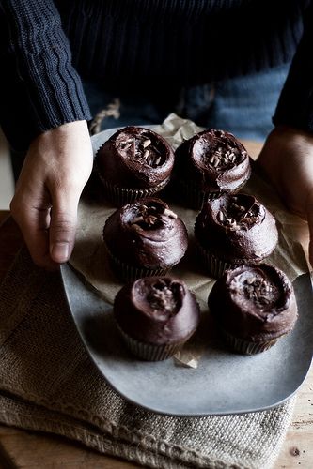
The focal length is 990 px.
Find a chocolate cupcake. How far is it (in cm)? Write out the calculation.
Pixel: (253, 307)
Endpoints: (249, 354), (256, 264)
Size in pixels = sqrt((256 - 249)^2 + (354 - 264)^2) = 90 px
Physical size ≈ 7.2 cm
Distance = focal length * physical size / size in pixels = 990 * 7.2 / 90 = 79.2 cm
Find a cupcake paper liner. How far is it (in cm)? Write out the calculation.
Pixel: (128, 193)
Endpoints: (104, 192), (167, 183)
Size in pixels = sqrt((167 - 104)^2 + (192 - 183)^2) = 64 px
Physical size ≈ 5.8 cm
Distance = focal length * physical size / size in pixels = 990 * 5.8 / 64 = 89.7 cm
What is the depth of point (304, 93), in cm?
97.7
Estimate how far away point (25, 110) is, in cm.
89.9
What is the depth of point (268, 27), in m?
1.040
